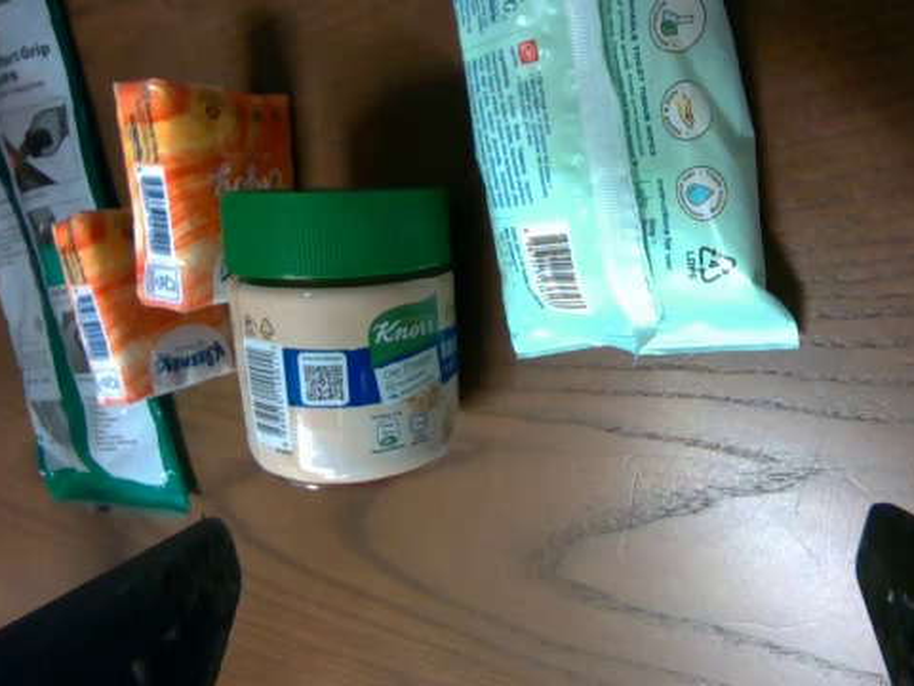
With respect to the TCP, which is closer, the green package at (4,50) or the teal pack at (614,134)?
the teal pack
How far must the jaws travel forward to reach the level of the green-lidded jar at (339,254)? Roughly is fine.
8 centimeters
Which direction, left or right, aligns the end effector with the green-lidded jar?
left
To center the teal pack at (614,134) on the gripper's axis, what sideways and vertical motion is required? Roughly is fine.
right: 2 centimeters / up: 5 centimeters
